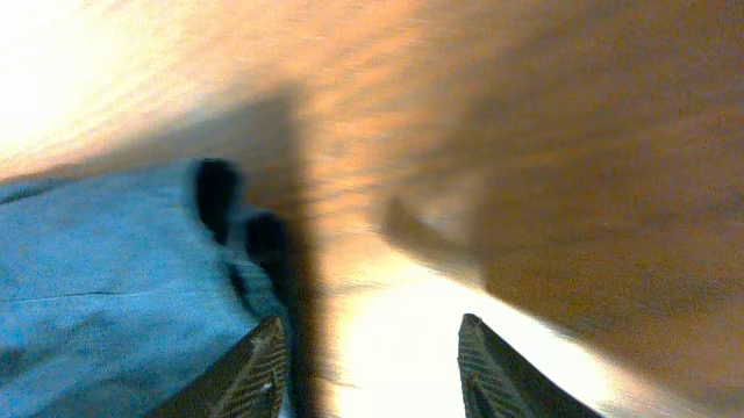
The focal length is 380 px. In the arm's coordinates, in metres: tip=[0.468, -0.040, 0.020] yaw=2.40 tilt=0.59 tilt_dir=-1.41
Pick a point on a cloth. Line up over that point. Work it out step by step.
Cloth: at (141, 262)
Spot straight below the gripper: (411, 309)
Gap right in the picture ≈ -0.134 m
Gap up in the picture ≈ 0.002 m
Picture right, in the arm's axes = (cos(yaw), sin(yaw)) = (cos(2.40), sin(2.40)) = (-0.737, 0.675)
Picture up, in the arm's axes = (-sin(yaw), cos(yaw)) = (-0.675, -0.737)
Move = gap right * picture right + gap up * picture up = -0.134 * (-0.737, 0.675) + 0.002 * (-0.675, -0.737) = (0.097, -0.092) m
Goal = tip + move = (0.468, -0.040) + (0.097, -0.092) = (0.565, -0.132) m
Length of the move = sqrt(0.097^2 + (-0.092)^2) = 0.134 m
Lined up to begin with (within 0.02 m)? 0.134 >= 0.02, so no
